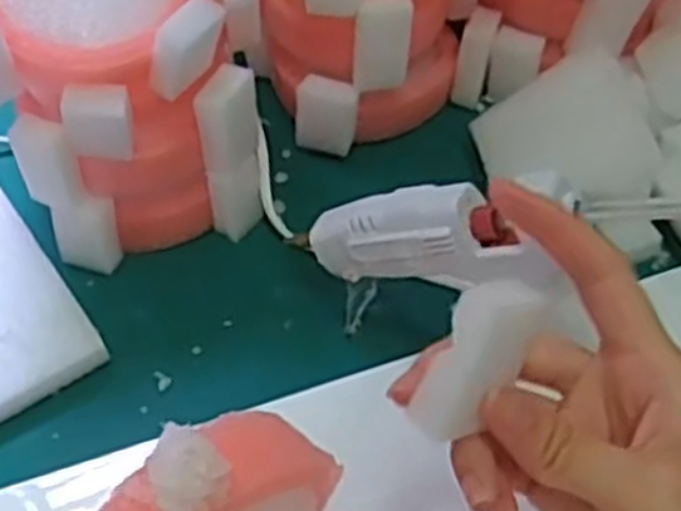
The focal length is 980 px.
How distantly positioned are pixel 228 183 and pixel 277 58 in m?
0.100

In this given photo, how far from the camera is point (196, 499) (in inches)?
10.04

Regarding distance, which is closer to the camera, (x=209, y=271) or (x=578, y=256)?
(x=578, y=256)

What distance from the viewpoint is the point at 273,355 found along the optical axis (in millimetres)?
449

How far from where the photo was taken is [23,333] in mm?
434

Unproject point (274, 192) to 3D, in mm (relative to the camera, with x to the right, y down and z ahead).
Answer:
(-35, -33, 513)

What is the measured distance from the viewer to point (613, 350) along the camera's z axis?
0.945ft

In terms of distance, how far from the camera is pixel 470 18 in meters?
0.529

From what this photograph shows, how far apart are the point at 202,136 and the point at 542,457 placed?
23.4 centimetres

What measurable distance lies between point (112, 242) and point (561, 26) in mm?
256

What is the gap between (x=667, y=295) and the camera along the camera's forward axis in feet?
1.514

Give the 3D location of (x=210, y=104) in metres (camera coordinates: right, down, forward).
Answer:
(-0.057, -0.066, 0.426)

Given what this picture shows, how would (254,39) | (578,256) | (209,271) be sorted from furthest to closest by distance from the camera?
(254,39)
(209,271)
(578,256)

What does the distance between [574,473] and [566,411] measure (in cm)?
3.1

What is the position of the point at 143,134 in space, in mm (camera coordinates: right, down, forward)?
(-88, -54, 431)

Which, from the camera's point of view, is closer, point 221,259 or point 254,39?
point 221,259

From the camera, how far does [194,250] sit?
1.604 ft

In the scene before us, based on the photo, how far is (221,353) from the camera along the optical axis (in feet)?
1.474

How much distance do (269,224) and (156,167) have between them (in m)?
0.068

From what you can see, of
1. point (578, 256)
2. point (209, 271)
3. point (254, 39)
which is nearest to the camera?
point (578, 256)

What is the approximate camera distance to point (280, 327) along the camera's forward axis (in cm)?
45.9

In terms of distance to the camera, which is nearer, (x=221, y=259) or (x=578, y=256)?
(x=578, y=256)

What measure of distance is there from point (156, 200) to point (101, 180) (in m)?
0.031
